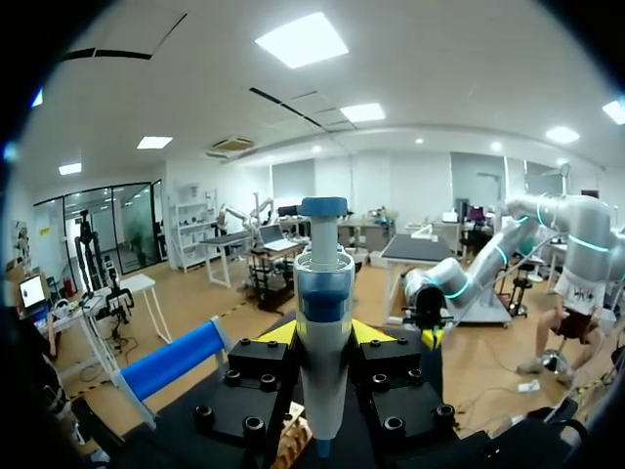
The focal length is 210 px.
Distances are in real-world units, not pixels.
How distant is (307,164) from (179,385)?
5.873 meters

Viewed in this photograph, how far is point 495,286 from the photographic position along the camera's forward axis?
234.7cm

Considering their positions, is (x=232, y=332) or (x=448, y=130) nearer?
(x=232, y=332)

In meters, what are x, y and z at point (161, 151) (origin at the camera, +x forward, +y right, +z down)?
(2.920, -3.250, -1.873)

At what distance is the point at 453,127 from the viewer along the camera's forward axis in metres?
2.659

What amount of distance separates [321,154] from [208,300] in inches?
175.57

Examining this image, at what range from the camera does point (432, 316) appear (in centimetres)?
44.4

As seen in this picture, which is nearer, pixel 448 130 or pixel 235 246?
pixel 448 130

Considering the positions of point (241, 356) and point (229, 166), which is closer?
point (241, 356)

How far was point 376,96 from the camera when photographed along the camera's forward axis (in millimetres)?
2100

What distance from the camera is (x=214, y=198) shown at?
4.547 meters

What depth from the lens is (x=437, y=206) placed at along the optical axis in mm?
4507

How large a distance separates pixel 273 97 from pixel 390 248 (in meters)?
2.278

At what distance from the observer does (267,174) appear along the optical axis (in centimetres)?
634.2

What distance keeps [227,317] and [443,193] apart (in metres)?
5.123

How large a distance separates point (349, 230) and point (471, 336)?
10.118 feet

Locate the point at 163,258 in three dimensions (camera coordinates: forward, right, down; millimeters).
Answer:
(4524, -4433, 378)

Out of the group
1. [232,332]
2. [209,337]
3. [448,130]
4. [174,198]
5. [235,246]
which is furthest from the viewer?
[235,246]

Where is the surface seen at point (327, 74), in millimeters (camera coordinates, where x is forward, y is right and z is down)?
(1629, 48, -1777)

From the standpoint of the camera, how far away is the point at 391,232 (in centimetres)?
428.1

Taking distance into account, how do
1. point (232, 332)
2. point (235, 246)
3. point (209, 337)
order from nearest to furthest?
point (209, 337) → point (232, 332) → point (235, 246)

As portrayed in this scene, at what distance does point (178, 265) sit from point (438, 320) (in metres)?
5.063

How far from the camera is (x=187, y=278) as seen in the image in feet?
11.048
